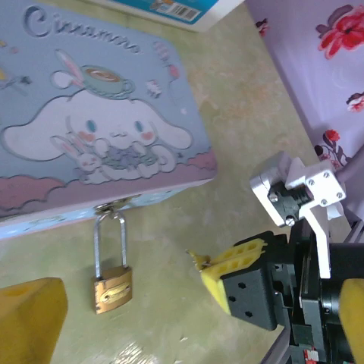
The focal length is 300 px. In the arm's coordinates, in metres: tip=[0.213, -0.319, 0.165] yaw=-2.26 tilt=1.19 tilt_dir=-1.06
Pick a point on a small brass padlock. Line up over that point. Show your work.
Small brass padlock: pixel (111, 284)
Going straight down, the gripper lands at: (46, 312)
Gap right in the picture ~ 0.033 m
Gap up in the picture ~ 0.020 m
Picture right, in the arm's axes = (cos(yaw), sin(yaw)) = (cos(-2.26), sin(-2.26)) = (-0.636, -0.772)
Picture up, in the arm's axes = (-sin(yaw), cos(yaw)) = (0.772, -0.636)
Move = gap right * picture right + gap up * picture up = 0.033 * (-0.636, -0.772) + 0.020 * (0.772, -0.636) = (-0.006, -0.038) m
Goal = tip + move = (0.213, -0.319) + (-0.006, -0.038) = (0.207, -0.357) m
Length of the move = sqrt((-0.006)**2 + (-0.038)**2) = 0.038 m
Lined up before the move (within 0.02 m)? 0.038 >= 0.02, so no
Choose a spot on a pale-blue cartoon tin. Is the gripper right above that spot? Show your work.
Pale-blue cartoon tin: pixel (71, 114)
Going straight down, the gripper lands at: (46, 312)
Gap right in the picture ~ -0.036 m (as if seen from straight overhead; perspective puts the point's pixel right of the landing spot)
Gap up in the picture ~ 0.096 m
Picture right, in the arm's axes = (cos(yaw), sin(yaw)) = (cos(-2.26), sin(-2.26)) = (-0.636, -0.772)
Picture up, in the arm's axes = (-sin(yaw), cos(yaw)) = (0.772, -0.636)
Move = gap right * picture right + gap up * picture up = -0.036 * (-0.636, -0.772) + 0.096 * (0.772, -0.636) = (0.097, -0.033) m
Goal = tip + move = (0.213, -0.319) + (0.097, -0.033) = (0.310, -0.352) m
Length of the move = sqrt(0.097**2 + (-0.033)**2) = 0.102 m
Lined up (within 0.02 m)? 0.102 >= 0.02, so no
